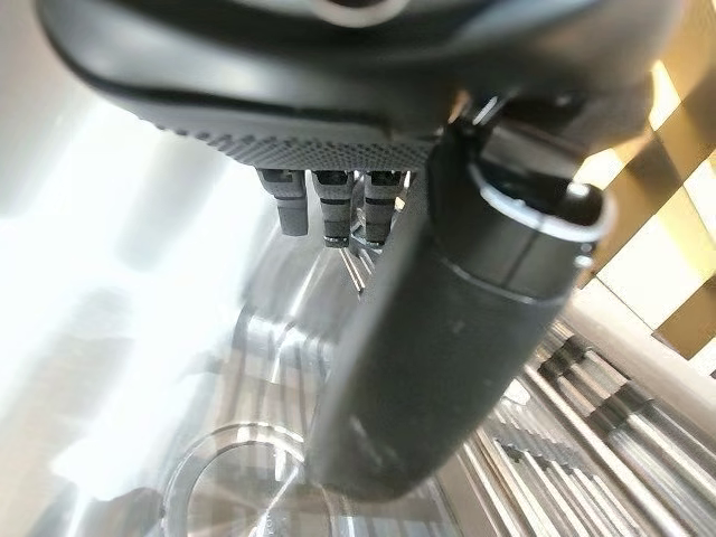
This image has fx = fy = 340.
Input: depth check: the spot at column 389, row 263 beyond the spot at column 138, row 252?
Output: no
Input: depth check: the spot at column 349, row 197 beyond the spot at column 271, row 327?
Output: no
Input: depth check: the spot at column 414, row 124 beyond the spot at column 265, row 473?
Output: no
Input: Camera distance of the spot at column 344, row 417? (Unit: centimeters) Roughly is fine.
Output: 7
